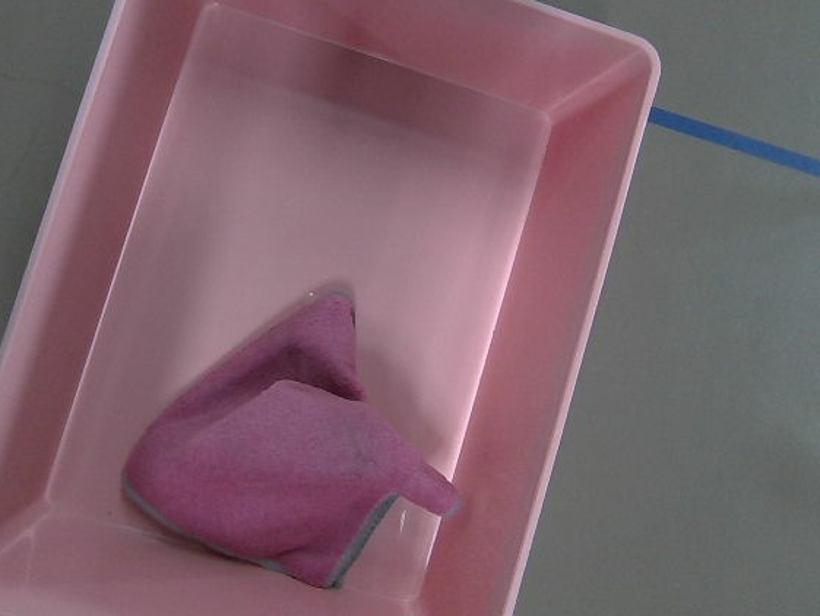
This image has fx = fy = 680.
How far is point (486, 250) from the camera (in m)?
0.409
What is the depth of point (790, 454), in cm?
42.4
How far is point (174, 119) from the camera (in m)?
0.395
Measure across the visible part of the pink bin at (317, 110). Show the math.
Actual span ≈ 24.5 cm
Edges: (38, 236), (567, 407)
Apparent span = sqrt((567 - 38)^2 + (407 - 236)^2) = 556 px
